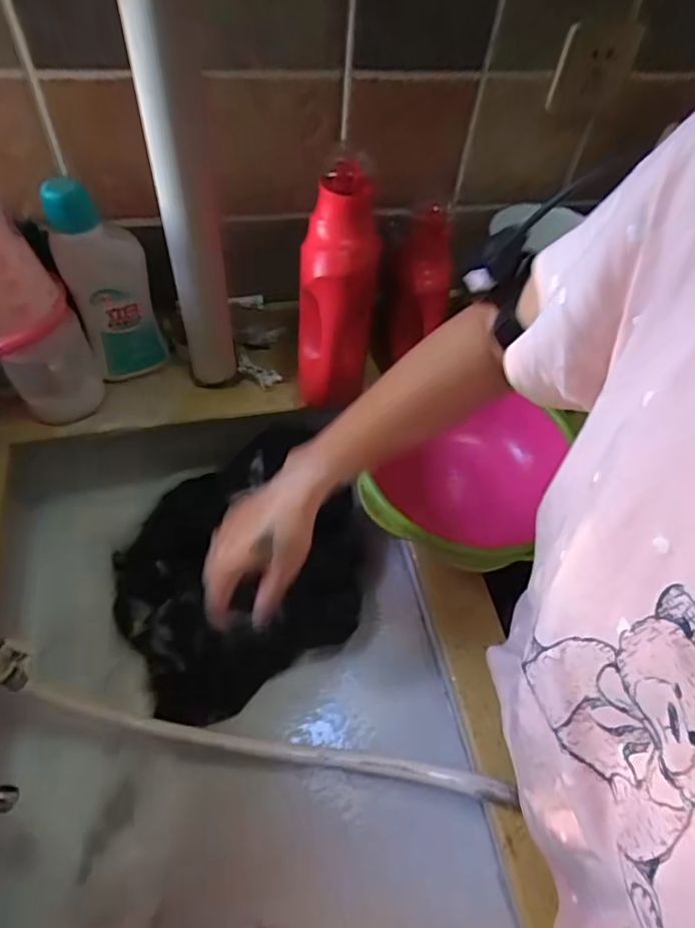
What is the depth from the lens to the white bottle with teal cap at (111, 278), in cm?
66.5
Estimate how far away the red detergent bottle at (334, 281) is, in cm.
64.3
